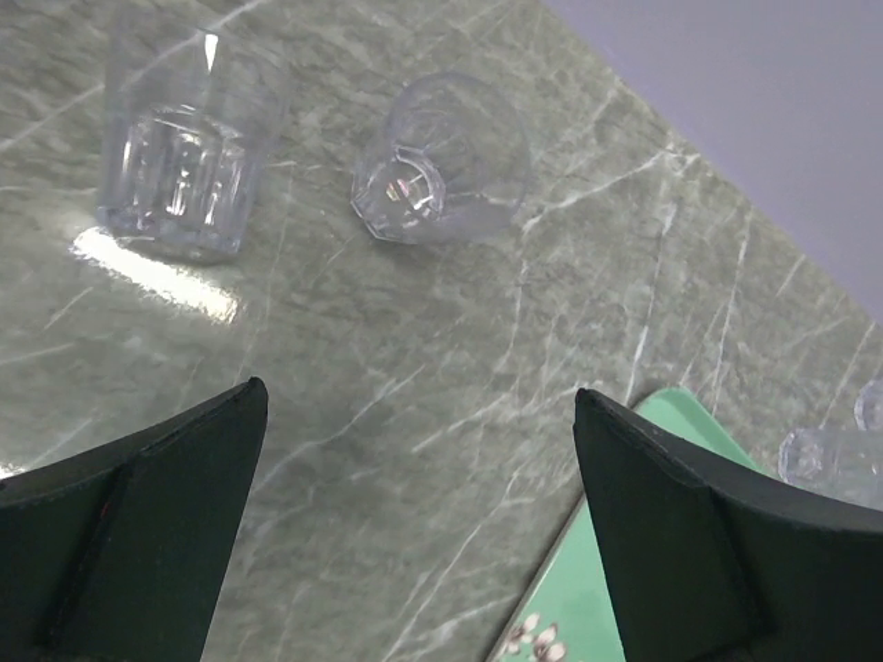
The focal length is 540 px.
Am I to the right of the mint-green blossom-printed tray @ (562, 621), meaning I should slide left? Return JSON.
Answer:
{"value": false}
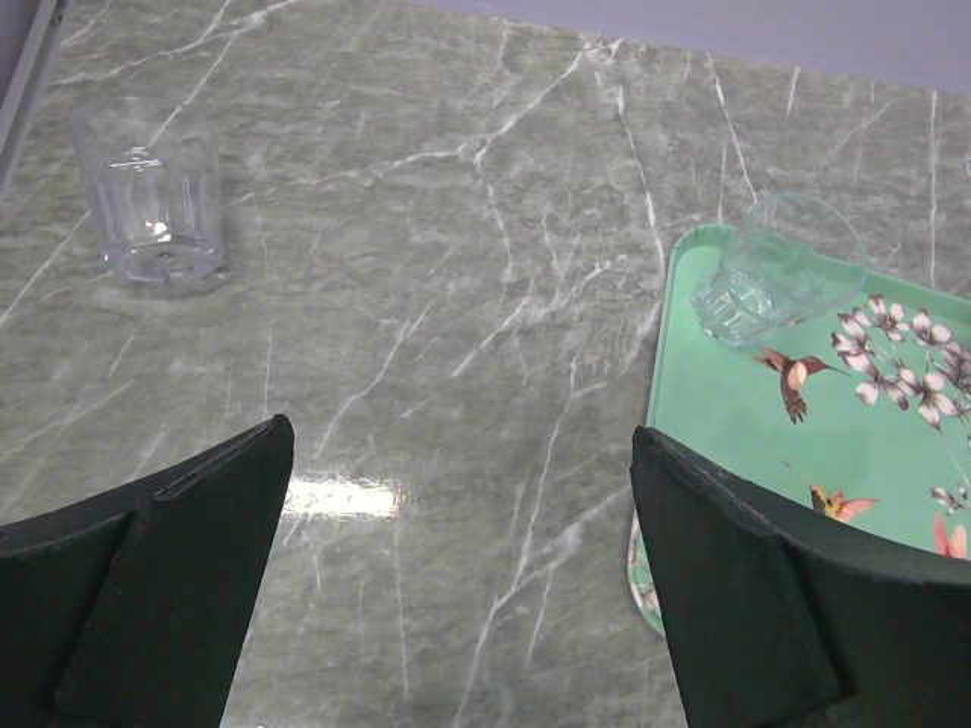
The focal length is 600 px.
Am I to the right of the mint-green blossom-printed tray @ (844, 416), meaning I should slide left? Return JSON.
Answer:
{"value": false}
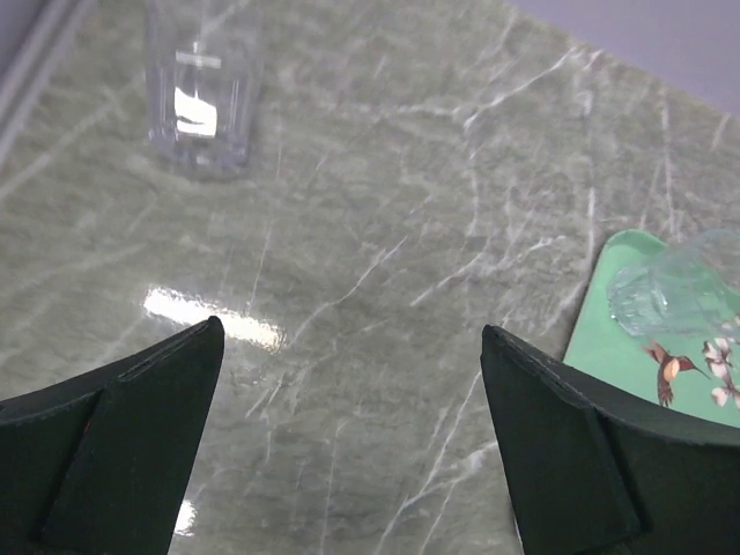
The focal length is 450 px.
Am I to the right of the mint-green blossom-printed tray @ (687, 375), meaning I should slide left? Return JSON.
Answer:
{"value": false}
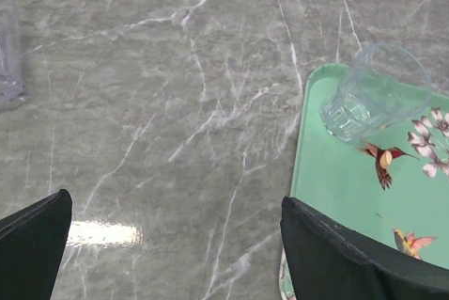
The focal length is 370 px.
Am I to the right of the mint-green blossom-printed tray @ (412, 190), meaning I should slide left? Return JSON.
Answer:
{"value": false}
